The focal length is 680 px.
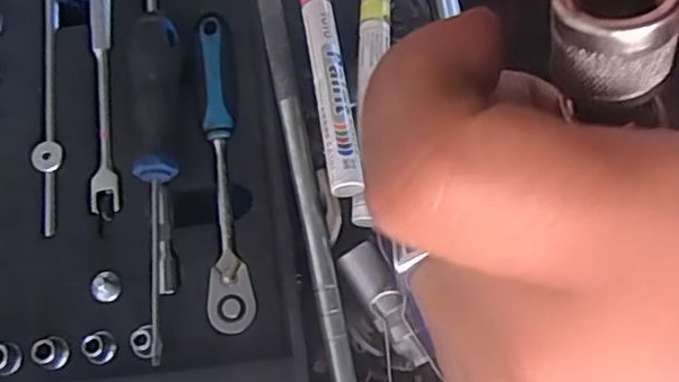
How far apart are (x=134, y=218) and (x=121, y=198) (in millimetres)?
15

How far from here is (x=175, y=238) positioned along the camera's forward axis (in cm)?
37.2

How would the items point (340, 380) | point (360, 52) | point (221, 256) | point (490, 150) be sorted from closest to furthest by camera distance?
point (490, 150), point (340, 380), point (360, 52), point (221, 256)

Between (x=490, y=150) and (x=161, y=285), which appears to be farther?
(x=161, y=285)

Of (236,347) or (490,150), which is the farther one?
(236,347)

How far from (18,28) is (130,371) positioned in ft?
0.742

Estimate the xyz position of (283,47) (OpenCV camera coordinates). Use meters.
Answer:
(-0.027, -0.070, 0.335)

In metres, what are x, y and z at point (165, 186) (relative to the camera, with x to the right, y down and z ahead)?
(-0.098, -0.002, 0.379)

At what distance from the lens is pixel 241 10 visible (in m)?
0.421

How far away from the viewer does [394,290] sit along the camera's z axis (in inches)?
12.26

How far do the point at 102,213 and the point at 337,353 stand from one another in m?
0.164

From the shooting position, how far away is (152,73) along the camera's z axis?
37.6 centimetres

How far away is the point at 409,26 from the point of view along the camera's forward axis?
352mm

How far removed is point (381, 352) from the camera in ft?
1.024

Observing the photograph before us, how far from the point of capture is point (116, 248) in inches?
14.59

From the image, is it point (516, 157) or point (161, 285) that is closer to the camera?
point (516, 157)

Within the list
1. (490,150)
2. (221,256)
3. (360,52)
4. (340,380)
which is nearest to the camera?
(490,150)

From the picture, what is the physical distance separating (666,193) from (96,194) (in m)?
0.339

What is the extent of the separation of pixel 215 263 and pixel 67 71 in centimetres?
15.2

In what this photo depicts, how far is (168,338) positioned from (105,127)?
0.429 feet

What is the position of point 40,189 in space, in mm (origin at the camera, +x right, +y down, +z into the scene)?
(-169, -1, 380)

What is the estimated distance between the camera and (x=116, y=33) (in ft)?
1.337

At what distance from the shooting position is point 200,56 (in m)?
0.412
